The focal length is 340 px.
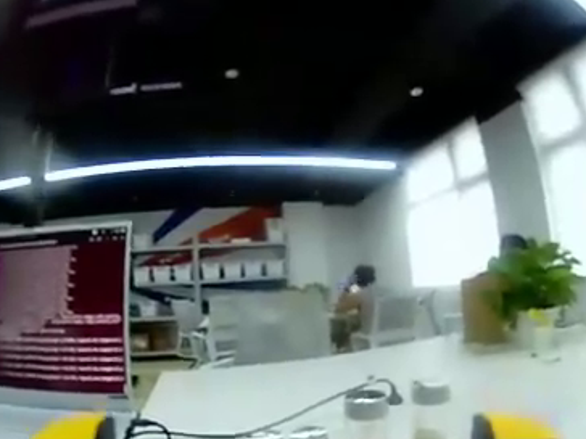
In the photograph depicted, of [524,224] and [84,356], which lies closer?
[84,356]

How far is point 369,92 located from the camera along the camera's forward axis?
10.182ft

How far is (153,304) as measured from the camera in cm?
479.1

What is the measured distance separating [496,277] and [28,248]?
1275 millimetres

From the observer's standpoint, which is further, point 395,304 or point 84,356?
point 395,304

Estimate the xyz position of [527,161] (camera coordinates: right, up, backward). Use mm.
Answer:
(2068, 605, -2449)

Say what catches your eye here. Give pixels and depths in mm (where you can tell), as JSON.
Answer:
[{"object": "black cable", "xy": [234, 436]}, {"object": "open laptop", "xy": [37, 317], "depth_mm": 330}]

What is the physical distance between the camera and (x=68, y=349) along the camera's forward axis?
32.4cm

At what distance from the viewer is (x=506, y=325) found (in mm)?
991

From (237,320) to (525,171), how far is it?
106.16 inches

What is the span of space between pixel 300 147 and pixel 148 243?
9.504ft

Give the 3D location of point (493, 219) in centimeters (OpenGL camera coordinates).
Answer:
(200.7, 6.8, -296.0)

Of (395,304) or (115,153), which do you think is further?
(115,153)

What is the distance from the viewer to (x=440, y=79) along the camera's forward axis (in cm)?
283.4

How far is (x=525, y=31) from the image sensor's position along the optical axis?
1.978 metres

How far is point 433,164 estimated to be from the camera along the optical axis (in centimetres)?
390.9

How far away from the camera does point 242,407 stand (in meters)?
0.661

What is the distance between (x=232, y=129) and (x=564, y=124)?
325.0 cm
